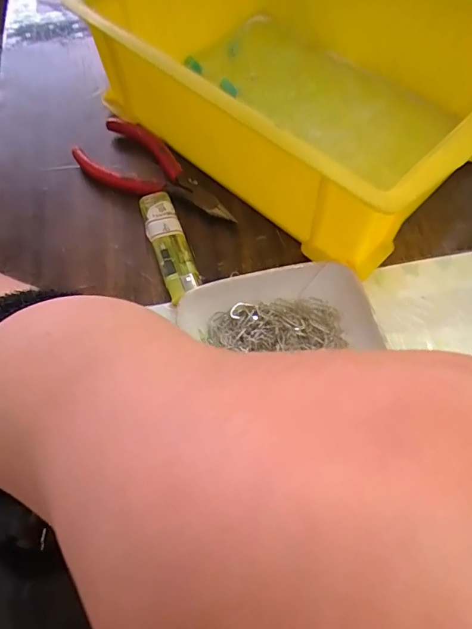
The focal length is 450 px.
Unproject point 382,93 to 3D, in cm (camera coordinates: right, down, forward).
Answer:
(10.6, -15.9, 32.6)

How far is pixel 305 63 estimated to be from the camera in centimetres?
33.6

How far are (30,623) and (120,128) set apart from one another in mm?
292

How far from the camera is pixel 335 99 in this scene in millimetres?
316

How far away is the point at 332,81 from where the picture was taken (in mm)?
324

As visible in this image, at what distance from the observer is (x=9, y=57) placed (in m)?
0.411

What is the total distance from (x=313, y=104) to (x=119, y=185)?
148mm

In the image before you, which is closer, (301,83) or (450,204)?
(450,204)

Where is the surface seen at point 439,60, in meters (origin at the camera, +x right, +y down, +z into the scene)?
(0.204, -0.254, 0.452)

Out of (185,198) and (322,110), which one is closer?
(185,198)

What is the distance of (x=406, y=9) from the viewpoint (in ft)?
1.365

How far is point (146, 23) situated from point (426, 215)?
23.0 cm

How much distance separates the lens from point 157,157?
0.306 m

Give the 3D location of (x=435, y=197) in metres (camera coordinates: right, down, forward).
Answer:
(0.128, -0.075, 0.290)

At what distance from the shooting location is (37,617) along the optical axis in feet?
0.398

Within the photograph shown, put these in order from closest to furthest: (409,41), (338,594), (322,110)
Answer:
1. (338,594)
2. (322,110)
3. (409,41)

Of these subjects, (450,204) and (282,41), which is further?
(282,41)

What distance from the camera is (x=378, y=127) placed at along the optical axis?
1.011 ft

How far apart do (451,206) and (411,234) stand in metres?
0.041

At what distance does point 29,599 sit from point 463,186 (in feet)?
1.024

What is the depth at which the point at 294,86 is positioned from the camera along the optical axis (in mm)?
328

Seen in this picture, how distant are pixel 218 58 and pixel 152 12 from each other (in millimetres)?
67

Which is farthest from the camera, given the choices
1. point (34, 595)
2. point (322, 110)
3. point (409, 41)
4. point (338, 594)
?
point (409, 41)
